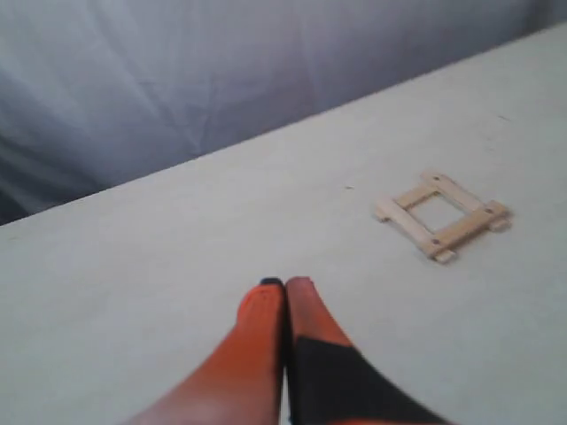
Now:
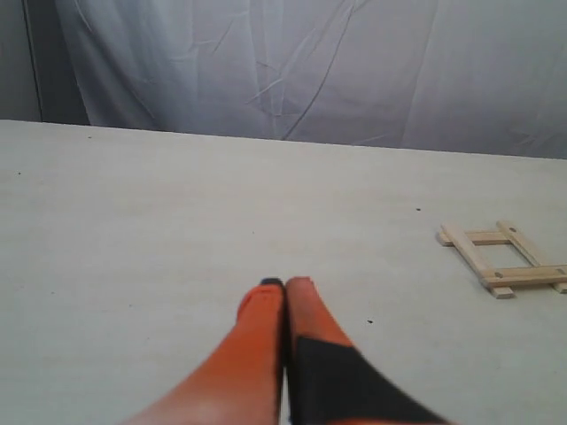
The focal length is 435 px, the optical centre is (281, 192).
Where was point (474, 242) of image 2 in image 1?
[406, 208]
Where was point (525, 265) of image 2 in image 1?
[457, 215]
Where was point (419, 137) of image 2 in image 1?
[330, 88]
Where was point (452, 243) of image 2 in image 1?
[387, 218]
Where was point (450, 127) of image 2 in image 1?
[354, 67]
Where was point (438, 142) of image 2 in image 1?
[349, 84]
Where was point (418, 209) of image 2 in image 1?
[347, 187]
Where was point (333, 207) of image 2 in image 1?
[269, 223]
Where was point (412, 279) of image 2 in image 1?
[361, 277]
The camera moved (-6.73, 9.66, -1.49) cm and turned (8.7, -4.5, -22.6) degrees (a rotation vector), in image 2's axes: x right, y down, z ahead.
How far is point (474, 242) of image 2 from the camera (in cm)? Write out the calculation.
In image 1: (406, 208)
Lens distortion: small
With the camera's turn undone = (406, 208) rotated by (-8.7, 4.5, 22.6) degrees = (417, 331)
Shift in y = 331 - 242 = 89 px
Pixels from centre = 331 - 192 = 139 px
Depth = (focal length × move down - pixels from centre × move ahead) / shift = (435 × 9.66 - 139 × (-1.49)) / 89 = (4202.1 - (-207.11)) / 89 = 4409.21 / 89 = 49.5 cm
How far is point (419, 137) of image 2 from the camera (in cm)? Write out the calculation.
In image 1: (330, 88)
Lens distortion: small
With the camera's turn undone = (330, 88) rotated by (-8.7, 4.5, 22.6) degrees = (386, 186)
Shift in y = 186 - 137 = 49 px
Pixels from centre = 186 - 192 = -6 px
Depth = (focal length × move down - pixels from centre × move ahead) / shift = (435 × 9.66 - (-6) × (-1.49)) / 49 = (4202.1 - 8.94) / 49 = 4193.16 / 49 = 85.6 cm
